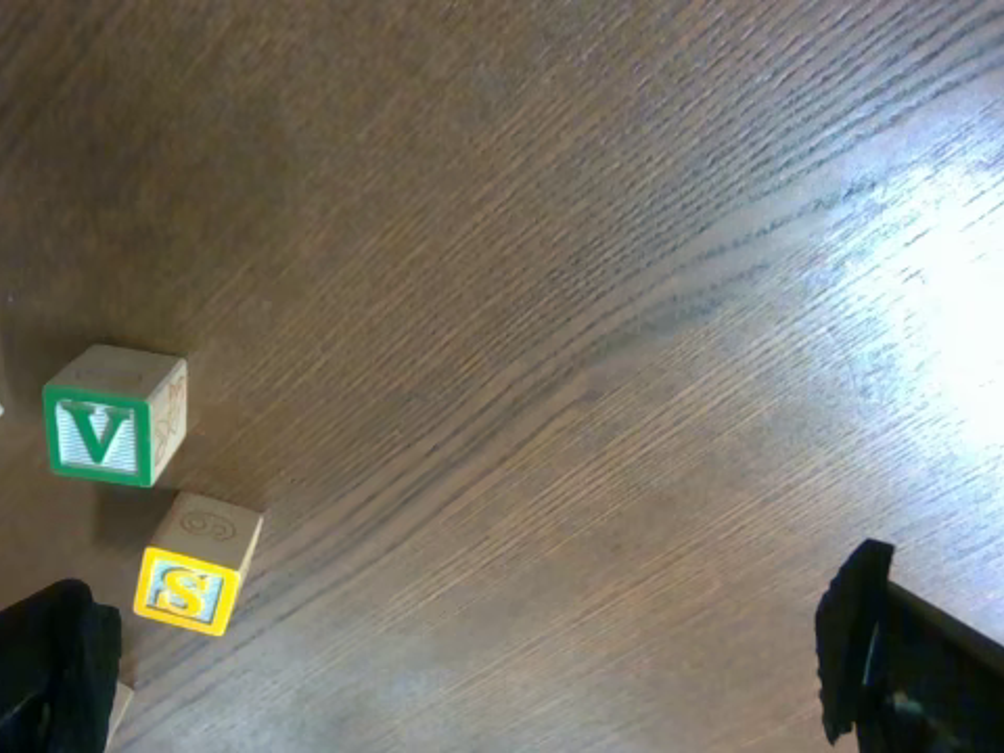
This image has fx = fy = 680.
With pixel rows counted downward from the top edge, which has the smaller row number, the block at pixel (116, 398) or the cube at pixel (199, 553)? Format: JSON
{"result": "the block"}
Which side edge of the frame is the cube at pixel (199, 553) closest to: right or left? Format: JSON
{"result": "left"}
